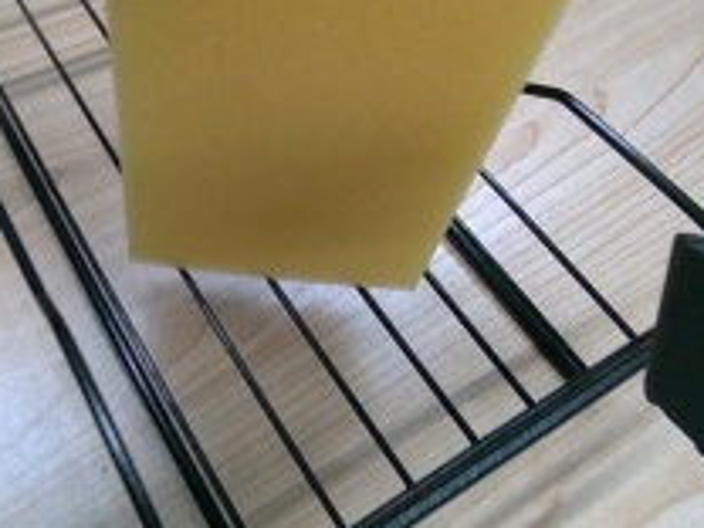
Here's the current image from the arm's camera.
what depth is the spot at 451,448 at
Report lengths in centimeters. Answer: Roughly 20.5 centimeters.
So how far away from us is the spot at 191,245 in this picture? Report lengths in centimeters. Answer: Roughly 16.0 centimeters.
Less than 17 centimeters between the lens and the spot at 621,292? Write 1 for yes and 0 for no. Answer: 0
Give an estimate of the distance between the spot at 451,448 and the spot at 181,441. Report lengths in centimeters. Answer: Roughly 7.1 centimeters.
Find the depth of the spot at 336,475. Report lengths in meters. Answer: Roughly 0.195 meters.
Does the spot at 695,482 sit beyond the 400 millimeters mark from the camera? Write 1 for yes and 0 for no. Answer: 0
